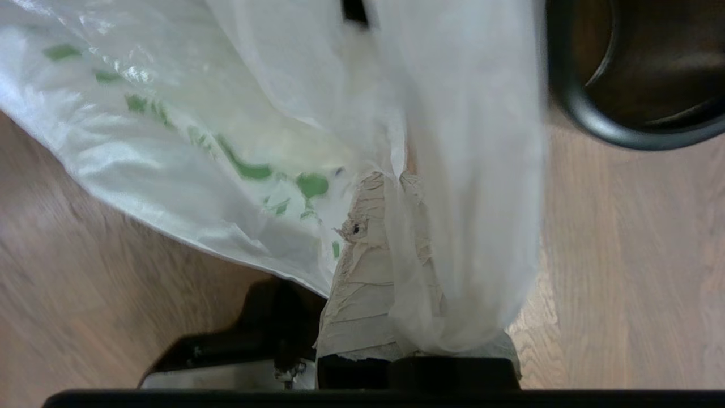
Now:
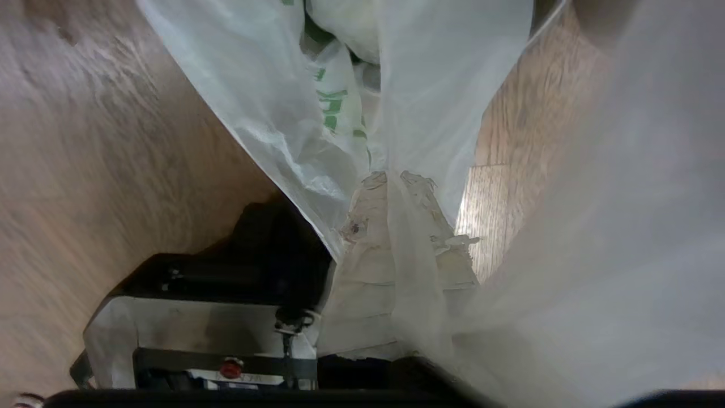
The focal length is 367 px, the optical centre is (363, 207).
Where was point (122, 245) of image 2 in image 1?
[155, 340]
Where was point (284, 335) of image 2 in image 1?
[285, 383]
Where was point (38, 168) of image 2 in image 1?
[84, 285]
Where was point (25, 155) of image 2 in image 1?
[74, 277]
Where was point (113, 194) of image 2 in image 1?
[144, 297]
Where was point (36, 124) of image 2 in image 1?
[82, 250]
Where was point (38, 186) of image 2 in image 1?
[85, 301]
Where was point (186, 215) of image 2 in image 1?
[205, 304]
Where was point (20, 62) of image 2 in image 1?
[70, 205]
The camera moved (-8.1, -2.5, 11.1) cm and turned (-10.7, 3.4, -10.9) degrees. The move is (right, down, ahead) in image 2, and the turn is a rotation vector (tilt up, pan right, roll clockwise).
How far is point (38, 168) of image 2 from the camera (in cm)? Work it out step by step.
In image 1: (84, 285)
Lens distortion: small
With the camera's turn undone = (84, 285) rotated by (10.7, -3.4, 10.9) degrees = (47, 160)
Disparity in x = 47 − 38 = 9 px, too small to triangulate
Estimated depth ≈ 64.8 cm
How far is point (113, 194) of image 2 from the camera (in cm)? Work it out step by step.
In image 1: (144, 297)
Lens distortion: small
With the camera's turn undone = (144, 297) rotated by (10.7, -3.4, 10.9) degrees = (111, 184)
Disparity in y = 184 − 194 = -10 px
Pixels from centre = 184 − 207 = -23 px
Depth = (focal length × move down − pixels from centre × move ahead) / disparity = (367 × (-2.5) − (-23) × 11.1) / (-10) = (-917.5 − (-255.3)) / (-10) = -662.2 / (-10) = 66.2 cm
